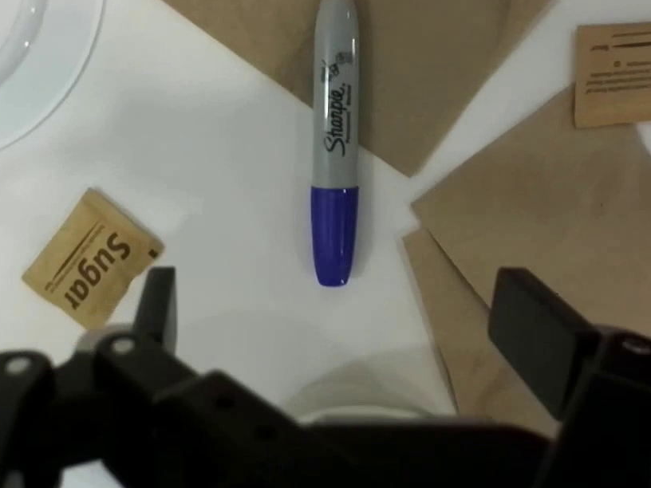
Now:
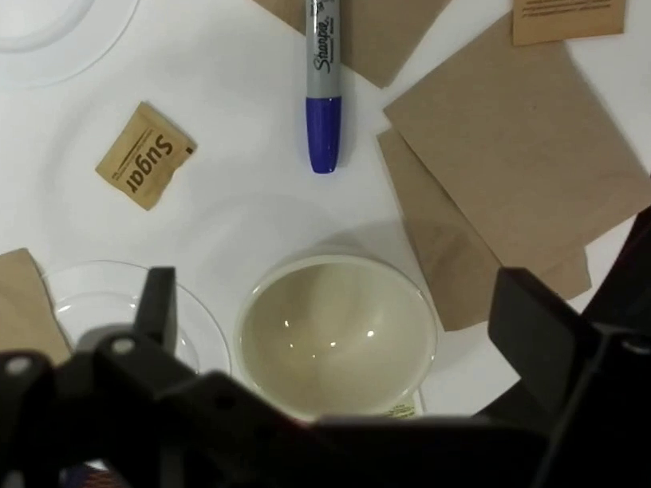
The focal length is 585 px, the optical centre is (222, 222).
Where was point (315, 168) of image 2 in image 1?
[321, 279]
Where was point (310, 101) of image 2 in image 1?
[317, 192]
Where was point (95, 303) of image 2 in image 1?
hidden
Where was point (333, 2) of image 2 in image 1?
[350, 65]
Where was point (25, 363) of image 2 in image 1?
on the gripper
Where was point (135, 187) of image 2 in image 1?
[76, 302]
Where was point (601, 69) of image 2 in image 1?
out of view
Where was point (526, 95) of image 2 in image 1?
[591, 190]
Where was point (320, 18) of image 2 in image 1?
[333, 85]
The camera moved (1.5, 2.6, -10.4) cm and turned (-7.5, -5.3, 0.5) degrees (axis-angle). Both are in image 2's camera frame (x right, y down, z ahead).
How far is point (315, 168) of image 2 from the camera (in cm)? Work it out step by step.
In image 1: (321, 279)
Lens distortion: small
Without the rotation = (321, 279) rotated by (7.5, 5.3, -0.5) degrees = (377, 201)
Parallax in x = 377 - 315 = 62 px
Pixels from centre = 377 - 222 = 155 px
Depth = (focal length * move right - pixels from centre * move ahead) / parallax = (585 * 1.5 - 155 * (-10.4)) / 62 = (877.5 - (-1612)) / 62 = 2489.5 / 62 = 40.2 cm
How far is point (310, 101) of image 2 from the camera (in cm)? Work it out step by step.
In image 1: (317, 192)
Lens distortion: small
Without the rotation = (317, 192) rotated by (7.5, 5.3, -0.5) degrees = (375, 112)
Parallax in x = 375 - 310 = 65 px
Pixels from centre = 375 - 222 = 153 px
Depth = (focal length * move right - pixels from centre * move ahead) / parallax = (585 * 1.5 - 153 * (-10.4)) / 65 = (877.5 - (-1591.2)) / 65 = 2468.7 / 65 = 38.0 cm
